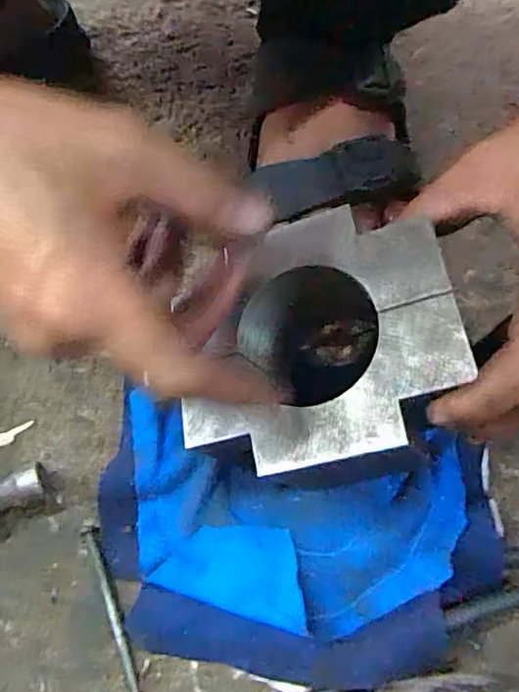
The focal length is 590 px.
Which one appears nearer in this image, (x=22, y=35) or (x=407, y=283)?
(x=407, y=283)

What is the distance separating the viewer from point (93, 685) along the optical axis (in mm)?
280

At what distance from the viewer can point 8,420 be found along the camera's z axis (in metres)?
0.344

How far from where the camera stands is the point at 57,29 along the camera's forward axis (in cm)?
45.1

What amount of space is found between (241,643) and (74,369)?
180mm

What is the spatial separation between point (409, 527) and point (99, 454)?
6.79 inches

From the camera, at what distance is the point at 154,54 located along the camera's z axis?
480mm

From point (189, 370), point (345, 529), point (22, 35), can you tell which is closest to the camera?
point (189, 370)

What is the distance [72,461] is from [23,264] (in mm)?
179

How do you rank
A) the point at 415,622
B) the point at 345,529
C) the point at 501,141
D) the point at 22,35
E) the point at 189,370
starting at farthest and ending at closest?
the point at 22,35, the point at 345,529, the point at 415,622, the point at 501,141, the point at 189,370

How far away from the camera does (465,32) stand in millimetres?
475

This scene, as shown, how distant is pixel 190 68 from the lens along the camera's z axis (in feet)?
1.540

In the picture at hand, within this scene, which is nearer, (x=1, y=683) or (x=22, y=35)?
(x=1, y=683)

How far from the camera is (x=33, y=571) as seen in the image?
0.306m

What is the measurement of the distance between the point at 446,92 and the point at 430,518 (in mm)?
326

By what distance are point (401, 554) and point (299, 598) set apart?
0.056 meters

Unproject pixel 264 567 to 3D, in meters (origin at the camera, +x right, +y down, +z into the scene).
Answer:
(0.003, 0.107, 0.286)

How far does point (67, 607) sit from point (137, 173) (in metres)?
0.223

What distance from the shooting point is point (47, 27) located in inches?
17.49

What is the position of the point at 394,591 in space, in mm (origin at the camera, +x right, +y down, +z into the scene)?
(64, 117, 283)

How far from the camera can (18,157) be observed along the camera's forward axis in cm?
17.7

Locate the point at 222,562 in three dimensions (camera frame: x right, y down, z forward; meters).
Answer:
(-0.018, 0.106, 0.288)

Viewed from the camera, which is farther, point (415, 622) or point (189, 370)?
point (415, 622)
